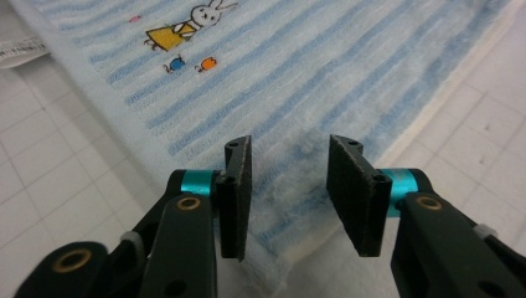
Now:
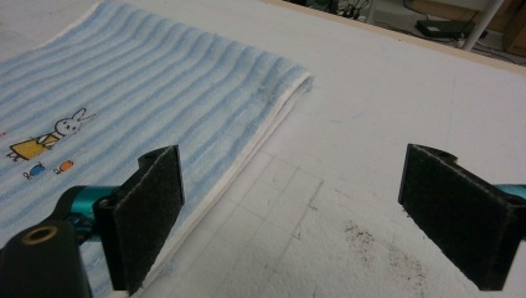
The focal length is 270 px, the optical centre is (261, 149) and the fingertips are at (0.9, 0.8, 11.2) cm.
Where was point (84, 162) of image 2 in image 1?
[230, 61]
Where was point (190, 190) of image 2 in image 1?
[375, 124]
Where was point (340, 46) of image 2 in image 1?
out of view
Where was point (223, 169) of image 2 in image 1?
[422, 101]
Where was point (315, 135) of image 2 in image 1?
out of view
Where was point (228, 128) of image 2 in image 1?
[420, 42]
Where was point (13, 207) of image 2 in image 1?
[157, 105]
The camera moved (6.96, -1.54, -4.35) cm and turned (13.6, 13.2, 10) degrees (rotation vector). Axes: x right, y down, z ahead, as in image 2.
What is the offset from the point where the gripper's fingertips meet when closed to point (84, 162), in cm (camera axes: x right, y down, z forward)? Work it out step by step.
In image 1: (230, 61)
Lens distortion: small
With the camera's turn undone = (230, 61) rotated by (-13.6, -13.2, -10) degrees = (157, 137)
Disparity in x = 157 - 84 = 73 px
Pixels from centre = 157 - 261 = -104 px
Depth = (focal length * move right - pixels from centre * move ahead) / disparity = (270 * 6.96 - (-104) * (-4.35)) / 73 = (1879.2 - 452.4) / 73 = 1426.8 / 73 = 19.5 cm
Right of the camera ~ -12.9 cm
Down from the camera ~ 0.9 cm
Offset = (right, down, depth) - fingertips = (-12.9, 0.9, 19.5) - (0.9, 0.8, 11.2) = (-13.8, 0.1, 8.3) cm
Between the fingers? no
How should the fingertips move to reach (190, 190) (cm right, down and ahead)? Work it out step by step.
In image 1: (375, 124)
Lens distortion: small
With the camera's turn undone = (375, 124) rotated by (-13.6, -13.2, -10) degrees = (307, 175)
Disparity in x = 307 - 190 = 117 px
Pixels from centre = 307 - 261 = 46 px
Depth = (focal length * move right - pixels from centre * move ahead) / disparity = (270 * 6.96 - 46 * (-4.35)) / 117 = (1879.2 - (-200.1)) / 117 = 2079.3 / 117 = 17.8 cm
Right of the camera = (x - centre x) * depth / focal length = (190 - 261) * 17.8 / 270 = -4.7 cm
Down from the camera = (y - centre y) * depth / focal length = (190 - 149) * 17.8 / 270 = 2.7 cm
Offset = (right, down, depth) - fingertips = (-4.7, 2.7, 17.8) - (0.9, 0.8, 11.2) = (-5.6, 1.9, 6.6) cm
Between the fingers? no
